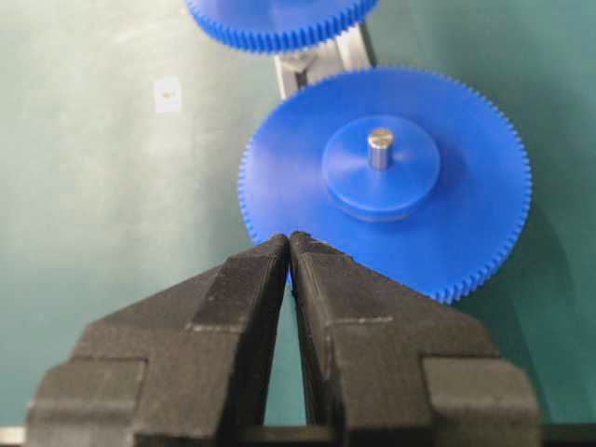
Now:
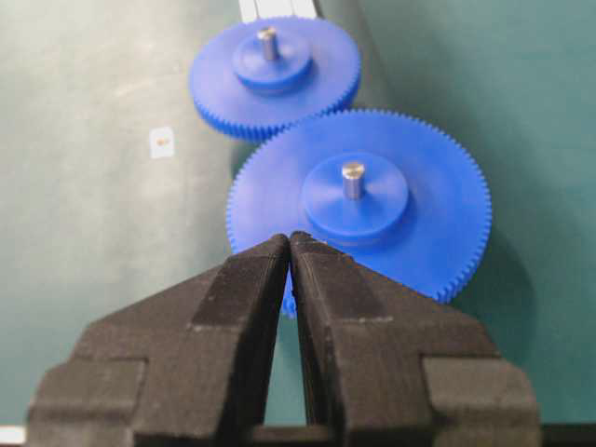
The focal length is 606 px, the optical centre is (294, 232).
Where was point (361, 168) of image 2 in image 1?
[390, 136]
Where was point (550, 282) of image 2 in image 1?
[591, 262]
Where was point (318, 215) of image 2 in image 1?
[340, 186]
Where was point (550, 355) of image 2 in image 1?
[588, 343]
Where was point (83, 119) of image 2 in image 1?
[82, 67]
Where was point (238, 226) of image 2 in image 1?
[251, 197]
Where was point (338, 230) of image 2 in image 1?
[362, 205]
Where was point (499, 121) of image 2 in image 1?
[540, 78]
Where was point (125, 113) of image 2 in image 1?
[128, 60]
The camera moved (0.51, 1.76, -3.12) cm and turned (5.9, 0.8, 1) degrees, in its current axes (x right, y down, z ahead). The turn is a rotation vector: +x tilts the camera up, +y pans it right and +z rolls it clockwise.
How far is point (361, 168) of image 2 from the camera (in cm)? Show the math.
Same point in image 1: (390, 136)
Lens distortion: small
Without the rotation = (390, 136) rotated by (-5.9, -0.8, -1) degrees = (379, 198)
Disparity in y = 198 − 168 = 30 px
Pixels from centre = 198 − 232 = -34 px
Depth = (focal length × move down − pixels from centre × move ahead) / disparity = (606 × 1.76 − (-34) × (-3.12)) / 30 = (1066.56 − 106.08) / 30 = 960.48 / 30 = 32.0 cm
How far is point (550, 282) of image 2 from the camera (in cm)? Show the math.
Same point in image 1: (591, 262)
Lens distortion: small
Without the rotation = (591, 262) rotated by (-5.9, -0.8, -1) degrees = (584, 320)
Disparity in y = 320 − 282 = 38 px
Pixels from centre = 320 − 232 = 88 px
Depth = (focal length × move down − pixels from centre × move ahead) / disparity = (606 × 1.76 − 88 × (-3.12)) / 38 = (1066.56 − (-274.56)) / 38 = 1341.12 / 38 = 35.3 cm
